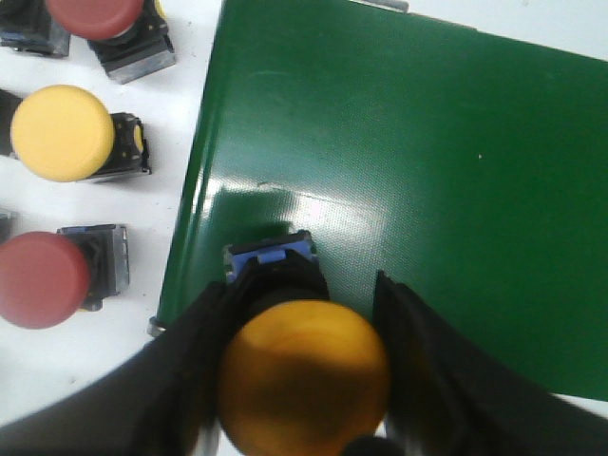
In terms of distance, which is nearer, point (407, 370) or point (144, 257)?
point (407, 370)

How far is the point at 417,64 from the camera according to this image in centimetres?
20.3

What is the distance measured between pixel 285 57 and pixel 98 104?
0.257ft

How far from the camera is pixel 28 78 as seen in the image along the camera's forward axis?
25.6cm

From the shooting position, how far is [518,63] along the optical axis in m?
0.21

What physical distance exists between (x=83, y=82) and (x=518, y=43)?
0.22m

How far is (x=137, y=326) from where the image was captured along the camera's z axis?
26.0 cm

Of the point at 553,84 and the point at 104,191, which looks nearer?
the point at 553,84

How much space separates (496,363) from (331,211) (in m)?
0.12

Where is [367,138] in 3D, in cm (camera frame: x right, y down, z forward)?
(2.7, -3.0, 20.1)

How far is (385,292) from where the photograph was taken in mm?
123

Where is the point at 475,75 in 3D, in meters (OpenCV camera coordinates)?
(0.075, -0.058, 0.206)

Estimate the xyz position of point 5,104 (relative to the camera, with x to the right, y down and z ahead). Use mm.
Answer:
(-139, -47, 218)

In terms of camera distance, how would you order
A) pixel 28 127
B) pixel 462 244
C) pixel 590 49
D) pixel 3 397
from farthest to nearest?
pixel 590 49, pixel 3 397, pixel 462 244, pixel 28 127

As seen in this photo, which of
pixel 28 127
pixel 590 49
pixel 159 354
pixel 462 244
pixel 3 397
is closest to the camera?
pixel 159 354

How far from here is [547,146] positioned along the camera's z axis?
0.21 meters

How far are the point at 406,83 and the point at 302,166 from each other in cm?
5.8

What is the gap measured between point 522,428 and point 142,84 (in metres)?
0.25

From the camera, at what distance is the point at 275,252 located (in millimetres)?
147

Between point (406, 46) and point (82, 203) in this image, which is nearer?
point (406, 46)

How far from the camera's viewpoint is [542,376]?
20.7 centimetres

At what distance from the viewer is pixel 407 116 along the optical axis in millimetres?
203

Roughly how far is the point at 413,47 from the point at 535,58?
0.181 feet
